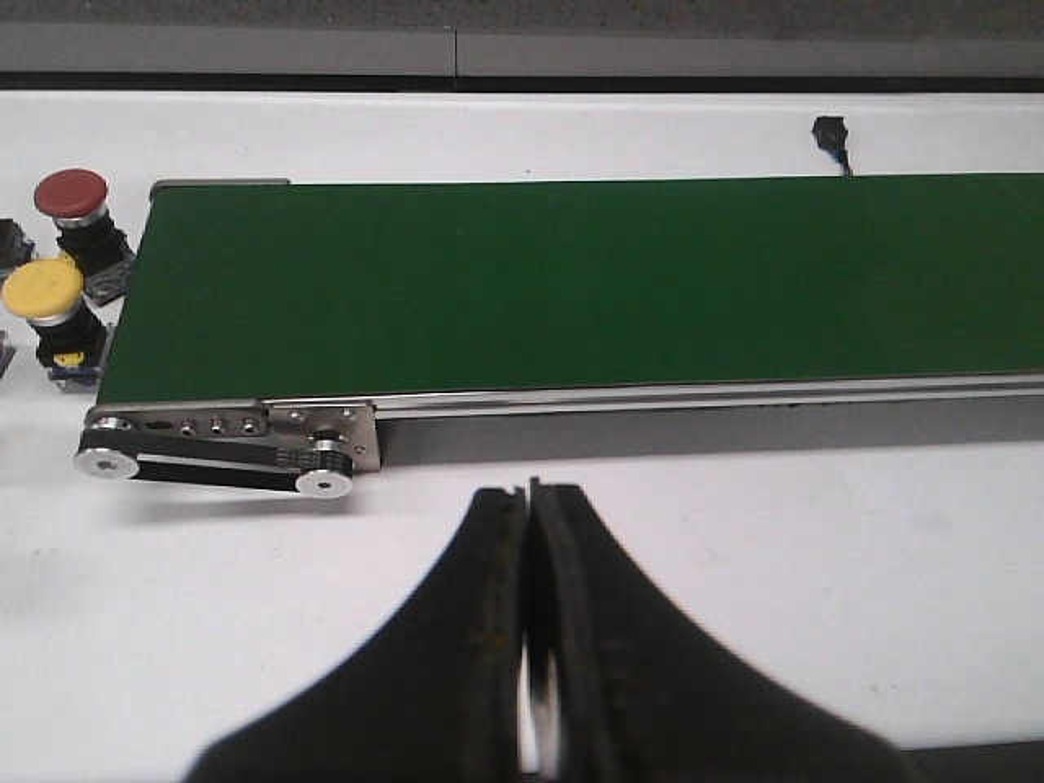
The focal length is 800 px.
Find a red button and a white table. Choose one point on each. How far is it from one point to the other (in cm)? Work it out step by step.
Red button: pixel (74, 203), depth ≈ 44.5 cm
White table: pixel (816, 557), depth ≈ 42.3 cm
Offset in the image plane ≈ 44.4 cm
Depth offset = 44.5 - 42.3 = 2.2 cm
Distance = √(offset in the image plane² + depth offset²) = √(44.4² + 2.2²) = 44.5 cm
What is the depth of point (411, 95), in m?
0.63
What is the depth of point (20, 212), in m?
0.54
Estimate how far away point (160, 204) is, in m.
0.46
